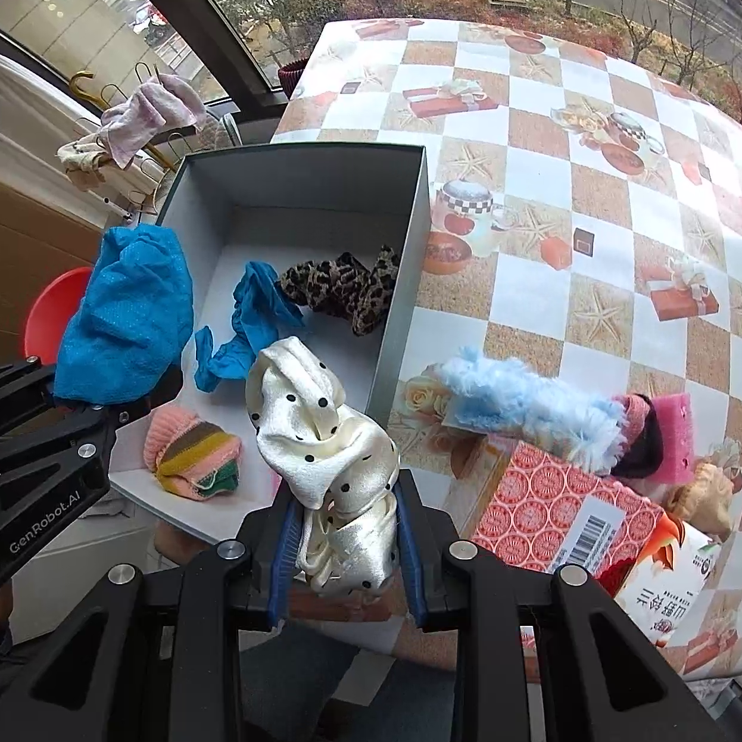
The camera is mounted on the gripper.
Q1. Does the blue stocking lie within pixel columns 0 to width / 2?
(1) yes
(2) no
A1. (1) yes

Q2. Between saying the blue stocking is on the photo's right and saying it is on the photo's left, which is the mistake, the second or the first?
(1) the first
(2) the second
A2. (1) the first

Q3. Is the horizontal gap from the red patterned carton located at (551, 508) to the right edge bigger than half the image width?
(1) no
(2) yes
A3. (1) no

